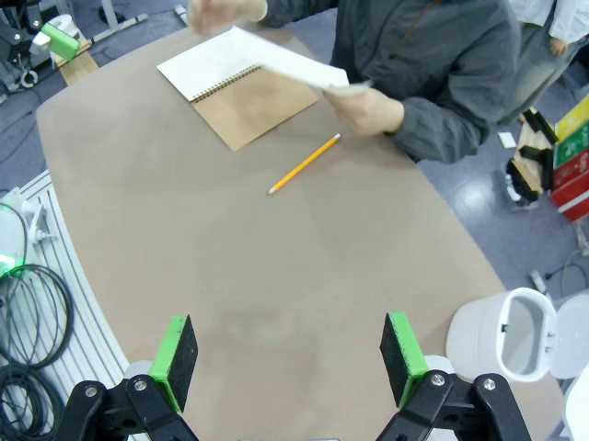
> Pixel [396, 196] or pixel [537, 200]: which one is nearer the camera? Use a full sentence.
Between pixel [396, 196] and pixel [537, 200], the one closer to the camera is pixel [396, 196].
> please estimate depth for pixel [351, 95]
Use a full sentence.
The photo places pixel [351, 95] at a depth of 46.3 cm.
> How far does the camera sit from pixel [119, 47]? Use a full sentence.
From where the picture was taken, pixel [119, 47] is about 174.9 cm away.
> For this image, determine the depth of pixel [453, 393]. Use a full sentence.
Looking through the camera, pixel [453, 393] is about 8.5 cm away.
> depth from camera for pixel [179, 393]
Use a full sentence.
Pixel [179, 393] lies at roughly 10.3 cm from the camera.
